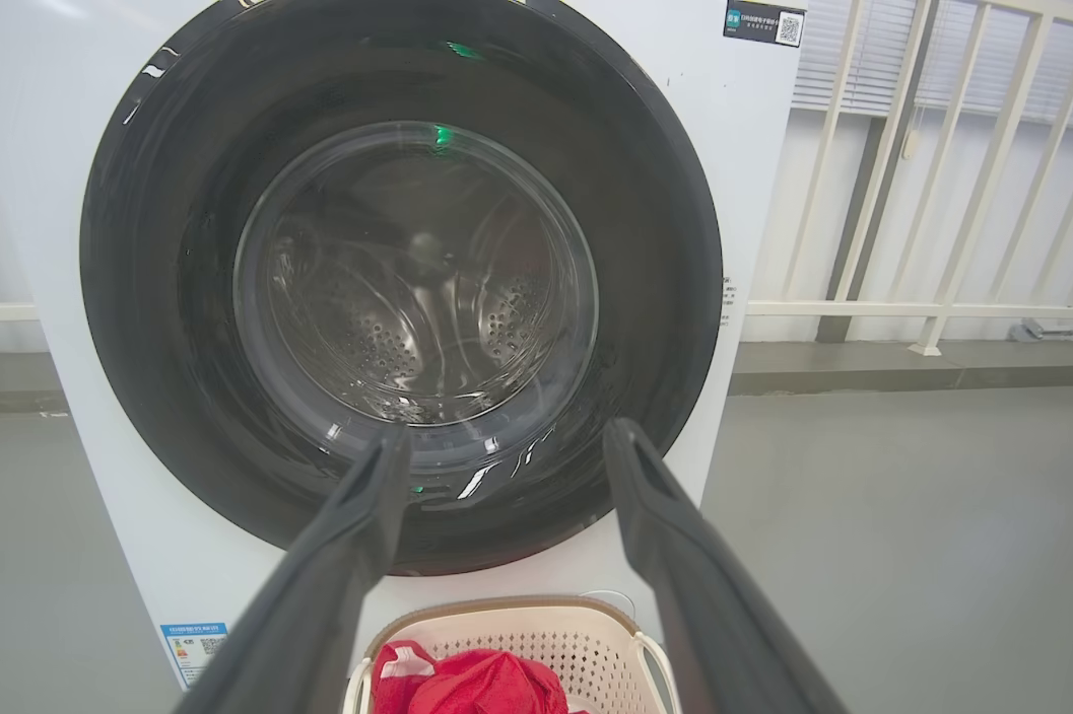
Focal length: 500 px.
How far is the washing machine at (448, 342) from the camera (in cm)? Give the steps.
Real size ≈ 58.0 cm
Edges: (49, 342), (736, 342)
Size in pixels = 736 - 49 = 687 px
Distance = focal length · real size / size in pixels = 500 · 58.0 / 687 = 42.2 cm
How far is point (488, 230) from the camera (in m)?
0.416
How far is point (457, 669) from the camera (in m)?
0.475
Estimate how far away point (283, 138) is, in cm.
33.2
